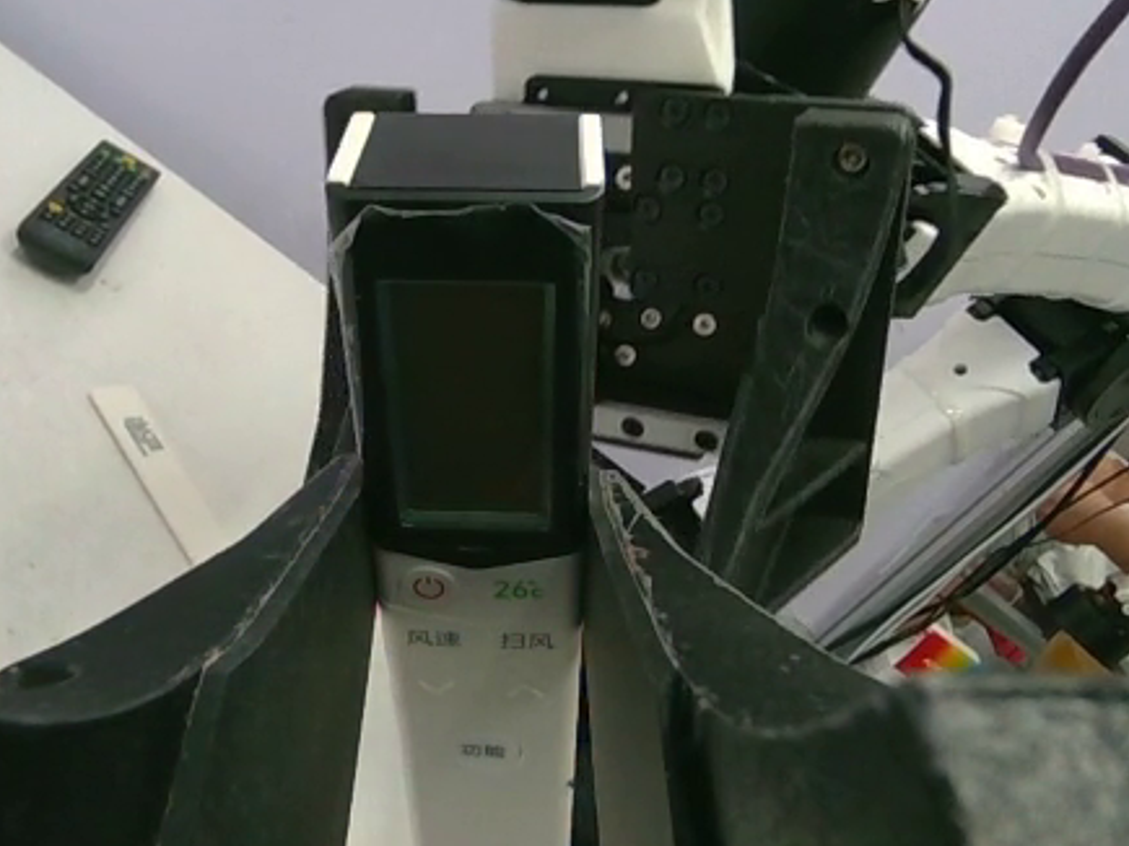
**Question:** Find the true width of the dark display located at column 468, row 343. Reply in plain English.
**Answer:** 2 cm wide.

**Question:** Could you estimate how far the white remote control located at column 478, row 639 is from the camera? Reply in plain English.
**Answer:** Looks like 14 cm.

